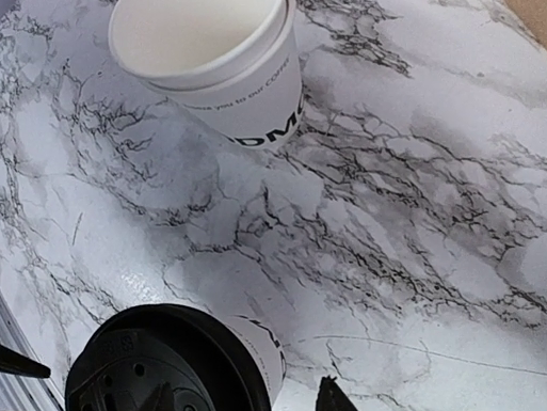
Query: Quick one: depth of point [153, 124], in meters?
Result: 0.287 m
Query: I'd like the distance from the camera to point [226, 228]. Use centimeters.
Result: 25.3 cm
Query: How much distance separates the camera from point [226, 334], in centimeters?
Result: 12.4 cm
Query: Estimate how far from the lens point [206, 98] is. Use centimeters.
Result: 16.1 cm
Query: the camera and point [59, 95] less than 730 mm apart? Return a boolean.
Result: true
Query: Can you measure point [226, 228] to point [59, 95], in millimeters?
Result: 241 mm
